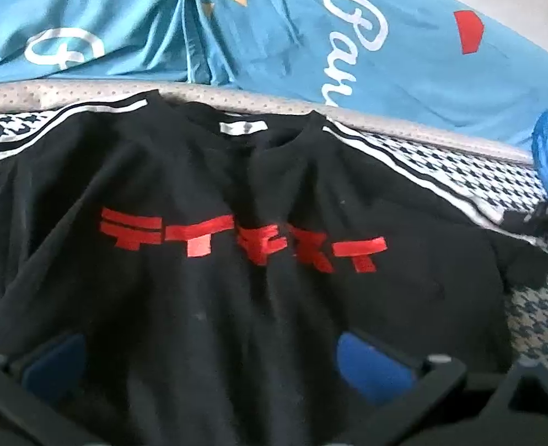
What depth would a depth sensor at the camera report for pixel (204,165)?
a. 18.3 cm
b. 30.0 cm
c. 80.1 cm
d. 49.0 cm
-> b
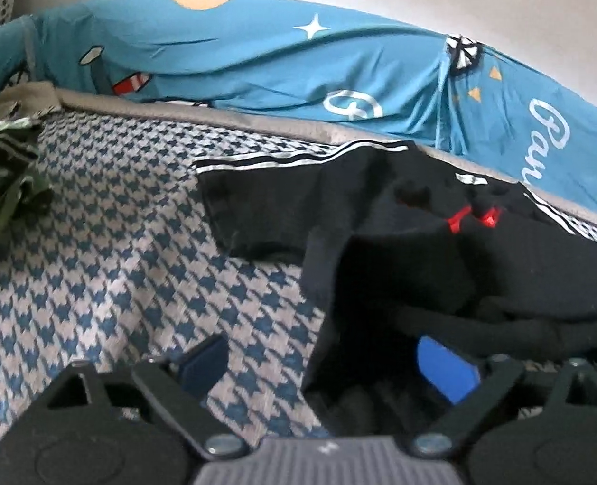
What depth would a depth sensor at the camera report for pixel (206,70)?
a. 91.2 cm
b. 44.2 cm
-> b
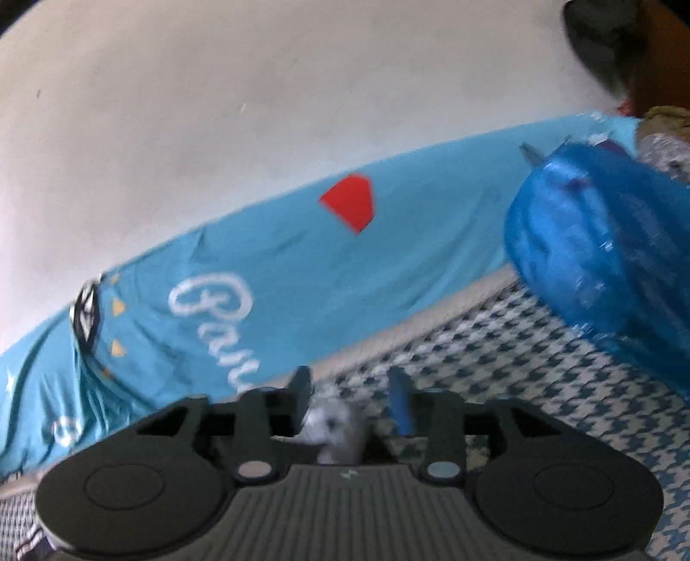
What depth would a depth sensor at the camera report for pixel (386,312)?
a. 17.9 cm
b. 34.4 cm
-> b
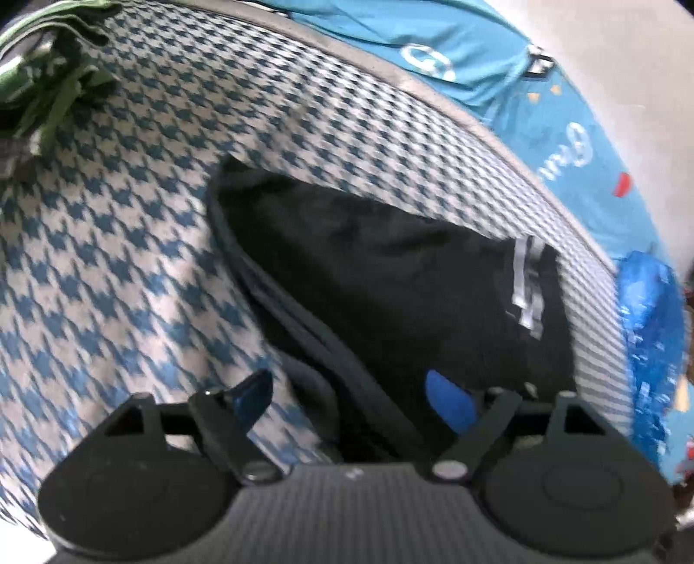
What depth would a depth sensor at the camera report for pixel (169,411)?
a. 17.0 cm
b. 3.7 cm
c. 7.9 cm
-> c
